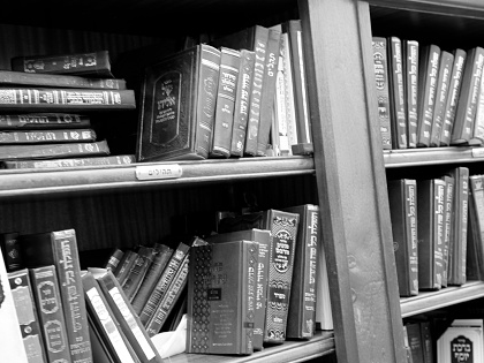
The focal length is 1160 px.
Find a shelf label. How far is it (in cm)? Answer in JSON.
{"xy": [158, 172], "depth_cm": 151.2}
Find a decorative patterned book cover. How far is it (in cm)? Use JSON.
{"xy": [221, 297], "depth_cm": 163.5}
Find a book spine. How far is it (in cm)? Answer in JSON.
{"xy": [8, 121], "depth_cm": 148.9}
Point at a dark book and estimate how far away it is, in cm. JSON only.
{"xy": [35, 100], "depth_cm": 148.9}
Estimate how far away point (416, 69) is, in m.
1.930
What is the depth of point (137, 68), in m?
1.768
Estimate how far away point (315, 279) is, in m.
1.708
